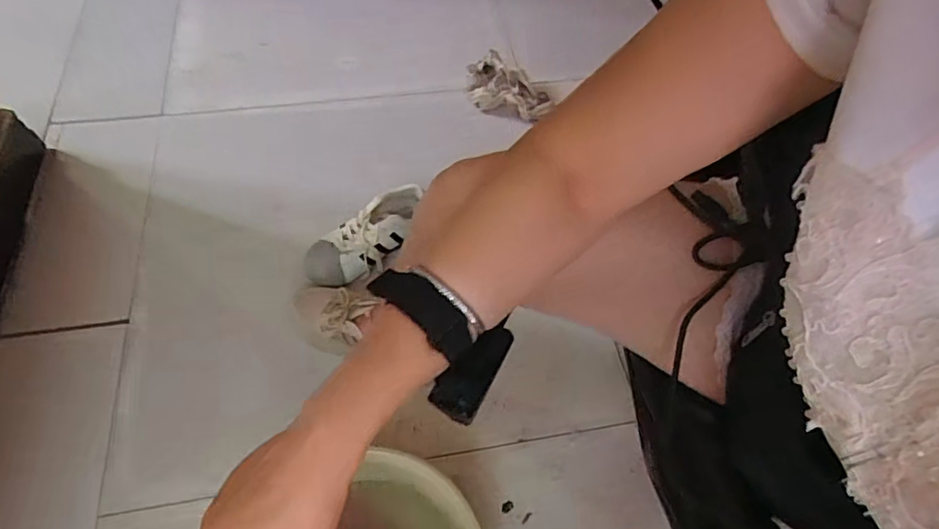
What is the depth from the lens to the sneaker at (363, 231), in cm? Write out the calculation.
Opposite edges: (306, 278), (422, 190)
Physical span parallel to the image plane ~ 25.8 cm
Span in pixels = sqrt((422 - 306)**2 + (278 - 190)**2) = 146 px
Focal length ~ 550 px
Distance from the camera = focal length * physical span / span in pixels = 550 * 25.8 / 146 = 97.2 cm
